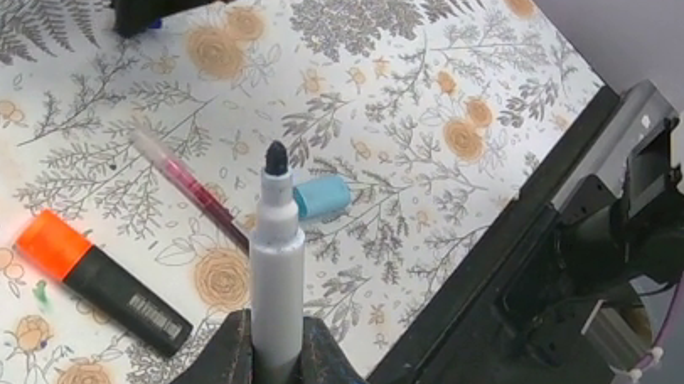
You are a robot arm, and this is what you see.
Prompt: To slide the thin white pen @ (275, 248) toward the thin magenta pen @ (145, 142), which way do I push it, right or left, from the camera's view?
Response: left

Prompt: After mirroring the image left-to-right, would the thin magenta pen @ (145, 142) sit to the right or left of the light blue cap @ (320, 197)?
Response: right

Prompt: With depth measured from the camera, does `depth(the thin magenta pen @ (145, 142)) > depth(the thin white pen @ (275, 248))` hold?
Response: yes

